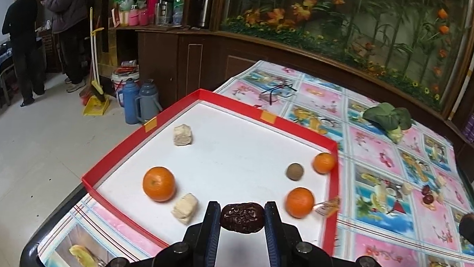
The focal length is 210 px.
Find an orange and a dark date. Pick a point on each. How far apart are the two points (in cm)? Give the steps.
Orange: at (158, 184), depth ≈ 19.0 cm
Dark date: at (243, 218), depth ≈ 11.3 cm
Offset across the image ≈ 8.2 cm
Depth offset = 19.0 - 11.3 = 7.7 cm
Total distance = sqrt(offset across the image^2 + depth offset^2) = sqrt(8.2^2 + 7.7^2) = 11.2 cm
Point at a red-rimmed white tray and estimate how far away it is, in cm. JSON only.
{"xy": [239, 155], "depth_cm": 28.6}
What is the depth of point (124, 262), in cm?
6.5
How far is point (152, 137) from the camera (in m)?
0.277
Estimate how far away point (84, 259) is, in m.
0.141
